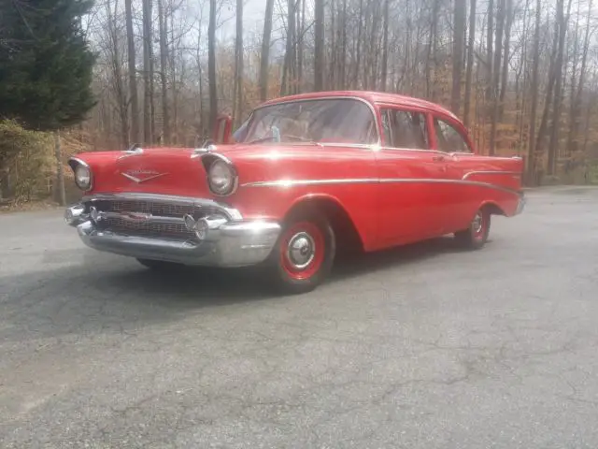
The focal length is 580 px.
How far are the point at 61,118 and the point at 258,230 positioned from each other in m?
12.2

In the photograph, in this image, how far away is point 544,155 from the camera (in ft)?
114

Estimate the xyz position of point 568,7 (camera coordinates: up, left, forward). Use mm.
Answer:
(11326, -14053, 30219)

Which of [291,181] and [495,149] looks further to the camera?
[495,149]

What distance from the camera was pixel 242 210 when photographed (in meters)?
4.21

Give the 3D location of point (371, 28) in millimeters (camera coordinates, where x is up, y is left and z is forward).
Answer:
(9113, -3371, 26984)

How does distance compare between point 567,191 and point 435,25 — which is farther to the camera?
point 435,25

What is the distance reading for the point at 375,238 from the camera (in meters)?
5.39

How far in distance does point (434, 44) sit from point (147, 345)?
27016 millimetres

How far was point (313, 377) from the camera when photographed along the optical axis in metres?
3.06

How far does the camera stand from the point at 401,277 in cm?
555

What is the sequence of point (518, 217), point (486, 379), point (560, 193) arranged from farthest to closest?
point (560, 193)
point (518, 217)
point (486, 379)

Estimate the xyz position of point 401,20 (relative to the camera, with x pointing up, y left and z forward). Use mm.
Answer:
(10682, -5353, 30328)

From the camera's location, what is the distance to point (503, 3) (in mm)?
27750

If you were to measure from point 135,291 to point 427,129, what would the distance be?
360cm

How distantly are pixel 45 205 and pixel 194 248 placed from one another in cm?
1221

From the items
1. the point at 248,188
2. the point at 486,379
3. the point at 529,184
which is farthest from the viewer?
the point at 529,184

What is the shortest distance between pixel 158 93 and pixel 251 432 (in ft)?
87.2

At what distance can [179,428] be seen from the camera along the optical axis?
2.48 metres

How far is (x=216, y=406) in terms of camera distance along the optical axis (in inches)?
106

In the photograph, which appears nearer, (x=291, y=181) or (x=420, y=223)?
(x=291, y=181)

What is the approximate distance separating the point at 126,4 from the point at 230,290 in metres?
20.3

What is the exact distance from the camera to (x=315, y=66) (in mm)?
18766
